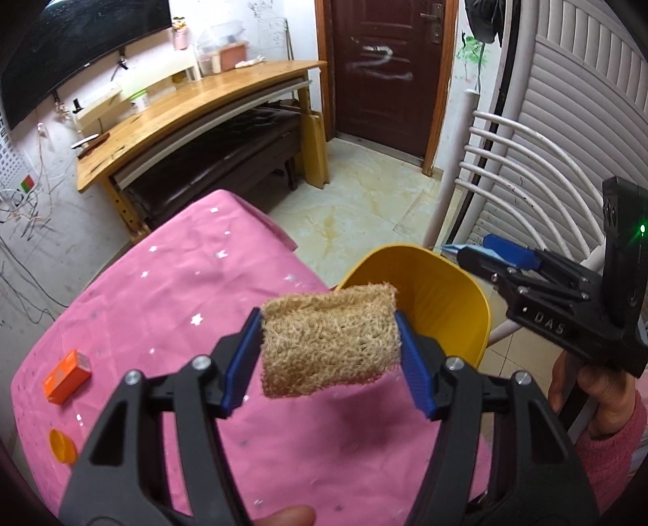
Determine whether the spot at pixel (335, 101) or the spot at pixel (475, 100) is closer to the camera. Answer in a sentence. The spot at pixel (475, 100) is nearer the lens.
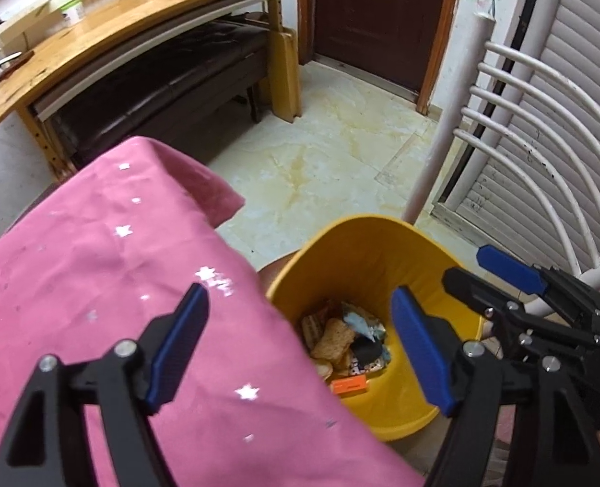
Determine whether the spot at pixel (497, 309) or the spot at pixel (237, 14) is closer to the camera. Answer in a sentence. The spot at pixel (497, 309) is nearer the lens.
